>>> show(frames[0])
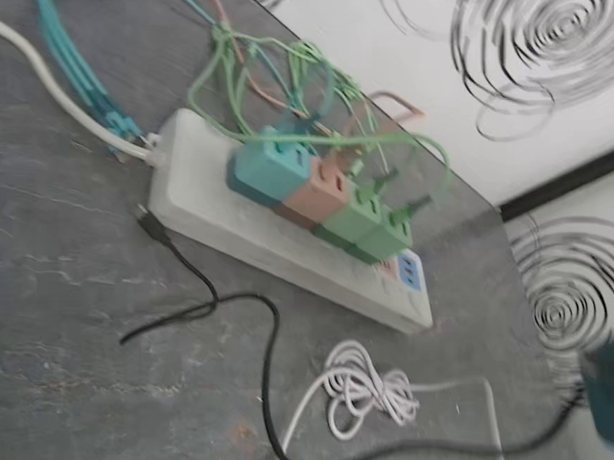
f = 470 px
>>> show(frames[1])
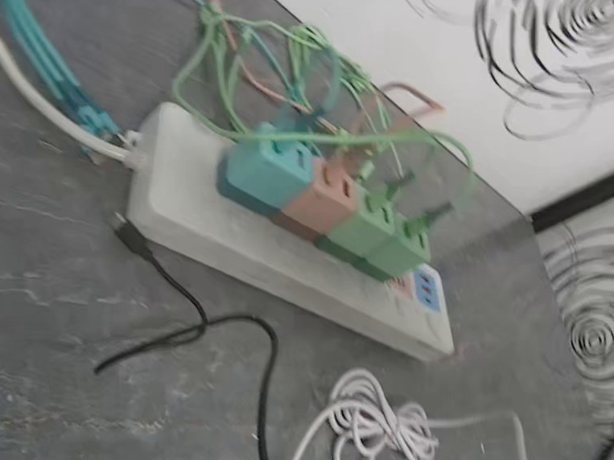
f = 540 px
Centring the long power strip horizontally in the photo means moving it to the right.
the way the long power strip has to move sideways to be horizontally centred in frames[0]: right.
